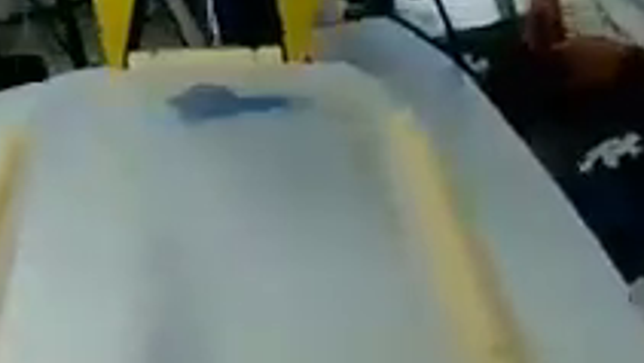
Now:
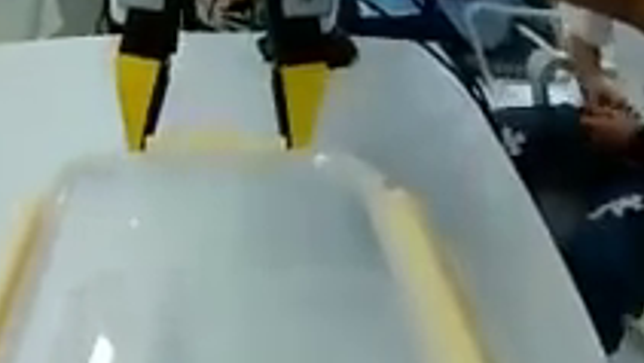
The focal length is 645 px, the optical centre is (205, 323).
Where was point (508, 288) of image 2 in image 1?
out of view
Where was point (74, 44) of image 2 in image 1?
out of view
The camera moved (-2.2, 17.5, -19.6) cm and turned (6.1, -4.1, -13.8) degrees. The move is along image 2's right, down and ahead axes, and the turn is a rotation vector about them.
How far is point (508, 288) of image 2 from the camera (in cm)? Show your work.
Same point in image 1: out of view, so can't triangulate
Depth by eye ≈ 35.1 cm
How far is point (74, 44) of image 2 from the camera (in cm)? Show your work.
Same point in image 1: out of view, so can't triangulate
Depth by eye ≈ 68.1 cm
